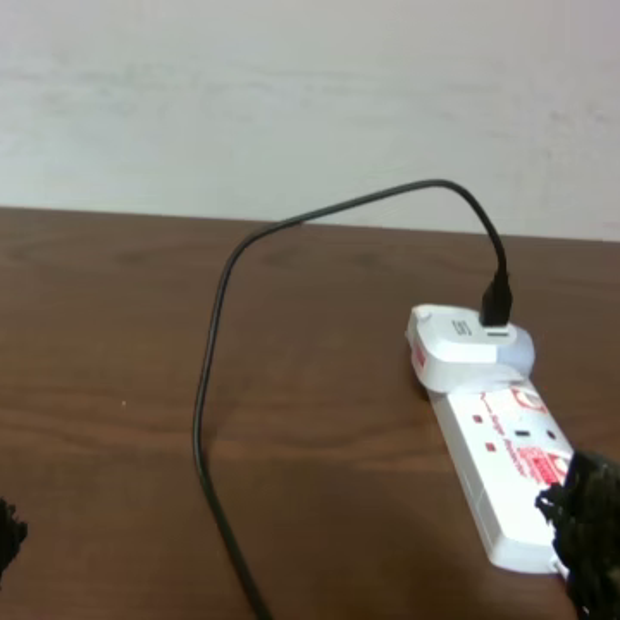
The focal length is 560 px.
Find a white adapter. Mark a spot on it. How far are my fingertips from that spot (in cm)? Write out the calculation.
Where the fingertips would meet: at (265, 512), depth ≈ 9.5 cm
White adapter: at (510, 450), depth ≈ 29.9 cm
Forward = object depth − fingertip depth = 29.9 − 9.5 = 20.4 cm
Right of the fingertips ≈ 13.1 cm
Down from the fingertips ≈ 4.2 cm
Straight-line distance = √(forward² + right² + down²) = √(20.4² + 13.1² + 4.2²) = 24.6 cm
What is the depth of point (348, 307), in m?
0.455
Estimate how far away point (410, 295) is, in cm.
47.5
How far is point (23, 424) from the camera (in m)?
0.329
